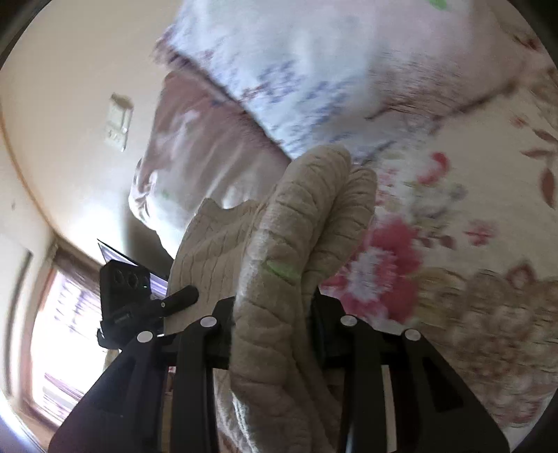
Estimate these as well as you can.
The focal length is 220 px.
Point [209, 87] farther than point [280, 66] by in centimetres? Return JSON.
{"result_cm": 7.7}
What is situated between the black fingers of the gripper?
A beige cloth
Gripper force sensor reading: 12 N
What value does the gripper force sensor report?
12 N
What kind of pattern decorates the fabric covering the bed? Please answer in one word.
Floral
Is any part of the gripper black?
Yes, its fingers are black.
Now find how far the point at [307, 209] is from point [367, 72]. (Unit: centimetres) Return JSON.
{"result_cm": 17.9}
